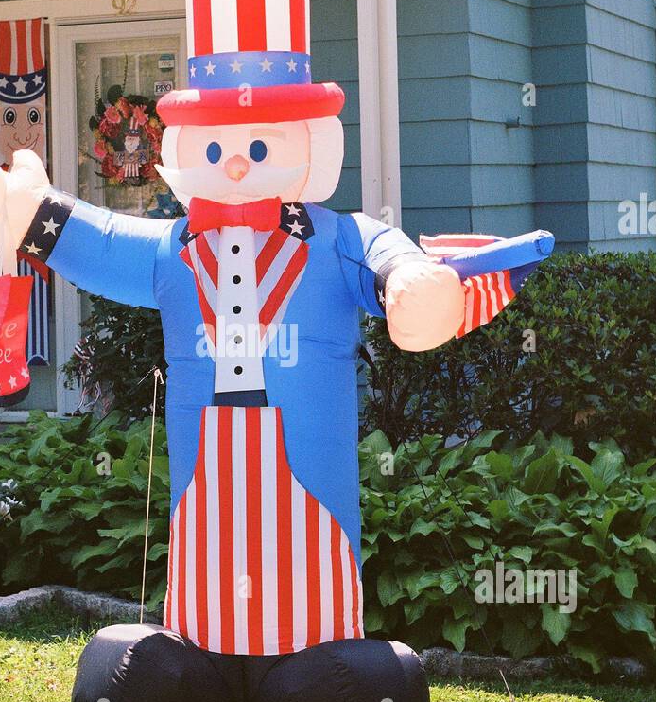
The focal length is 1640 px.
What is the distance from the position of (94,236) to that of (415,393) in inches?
112

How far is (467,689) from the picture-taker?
5.25 m

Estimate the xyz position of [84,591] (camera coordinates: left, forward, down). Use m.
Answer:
(0.92, 6.15, 0.91)

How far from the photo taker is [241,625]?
434 centimetres

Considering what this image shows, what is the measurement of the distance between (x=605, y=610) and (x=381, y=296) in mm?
1777

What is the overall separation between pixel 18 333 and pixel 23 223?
30cm

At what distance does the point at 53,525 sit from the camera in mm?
6259

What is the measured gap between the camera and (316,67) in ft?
28.7

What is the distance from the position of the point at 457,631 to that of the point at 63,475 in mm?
1941

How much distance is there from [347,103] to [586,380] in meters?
2.55

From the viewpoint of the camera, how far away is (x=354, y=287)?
444 centimetres

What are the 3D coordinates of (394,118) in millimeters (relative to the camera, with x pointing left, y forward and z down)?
(-298, 7423, -1042)

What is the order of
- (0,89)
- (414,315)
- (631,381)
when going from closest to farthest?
(414,315) → (631,381) → (0,89)

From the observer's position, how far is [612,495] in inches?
236

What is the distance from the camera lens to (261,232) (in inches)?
173

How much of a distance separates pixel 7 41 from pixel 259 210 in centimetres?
567

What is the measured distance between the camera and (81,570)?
6.21 metres

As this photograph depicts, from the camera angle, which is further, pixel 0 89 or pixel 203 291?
pixel 0 89

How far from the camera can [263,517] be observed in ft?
14.2

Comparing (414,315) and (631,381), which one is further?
(631,381)

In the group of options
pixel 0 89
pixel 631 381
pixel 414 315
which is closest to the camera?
pixel 414 315

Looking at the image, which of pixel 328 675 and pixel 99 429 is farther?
pixel 99 429

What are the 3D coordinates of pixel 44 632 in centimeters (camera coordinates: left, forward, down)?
(101, 582, 101)
